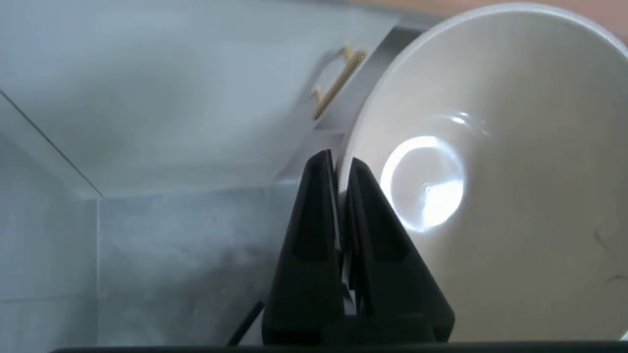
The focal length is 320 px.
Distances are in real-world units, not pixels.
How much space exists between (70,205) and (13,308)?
24.3 centimetres

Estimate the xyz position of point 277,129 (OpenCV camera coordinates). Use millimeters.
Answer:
(-61, -85, 536)

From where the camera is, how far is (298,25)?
300mm

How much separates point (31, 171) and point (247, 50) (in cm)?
38.2

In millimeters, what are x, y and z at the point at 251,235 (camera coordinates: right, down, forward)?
(-180, 161, 925)

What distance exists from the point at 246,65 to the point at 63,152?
325mm

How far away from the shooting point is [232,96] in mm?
402

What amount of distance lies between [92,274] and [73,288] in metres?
0.12

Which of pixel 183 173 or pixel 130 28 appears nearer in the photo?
pixel 130 28

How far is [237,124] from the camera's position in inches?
19.12

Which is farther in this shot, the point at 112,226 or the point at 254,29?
the point at 112,226

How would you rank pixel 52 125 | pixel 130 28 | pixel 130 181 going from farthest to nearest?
pixel 130 181, pixel 52 125, pixel 130 28

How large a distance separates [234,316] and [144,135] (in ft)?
1.94

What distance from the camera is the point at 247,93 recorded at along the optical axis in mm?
404

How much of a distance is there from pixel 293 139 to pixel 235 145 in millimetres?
106

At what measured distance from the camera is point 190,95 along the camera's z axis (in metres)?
0.38

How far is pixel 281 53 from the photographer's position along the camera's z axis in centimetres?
33.7

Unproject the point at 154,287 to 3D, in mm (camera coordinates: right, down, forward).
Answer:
(-402, 272, 799)

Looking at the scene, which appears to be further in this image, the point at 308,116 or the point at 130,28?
the point at 308,116

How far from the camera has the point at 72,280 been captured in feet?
1.97

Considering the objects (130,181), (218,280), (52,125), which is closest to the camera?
(52,125)

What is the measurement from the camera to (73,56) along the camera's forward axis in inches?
10.98

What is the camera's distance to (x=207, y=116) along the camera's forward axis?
0.44 m
